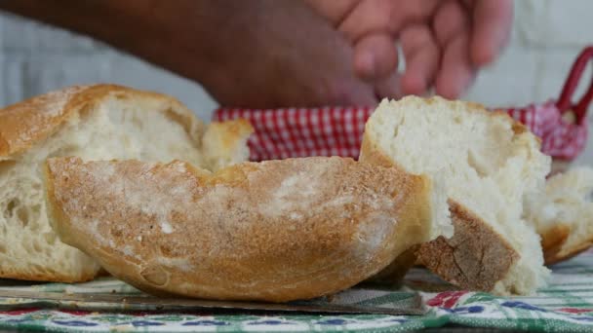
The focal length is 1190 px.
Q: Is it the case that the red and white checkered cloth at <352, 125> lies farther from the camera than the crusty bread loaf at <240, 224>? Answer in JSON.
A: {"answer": true}
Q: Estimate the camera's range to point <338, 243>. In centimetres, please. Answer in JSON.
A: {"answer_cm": 45}
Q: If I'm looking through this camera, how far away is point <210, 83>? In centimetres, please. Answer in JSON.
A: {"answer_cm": 89}
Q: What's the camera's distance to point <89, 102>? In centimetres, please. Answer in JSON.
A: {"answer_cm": 57}
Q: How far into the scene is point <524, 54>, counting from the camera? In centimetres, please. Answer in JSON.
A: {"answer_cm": 101}
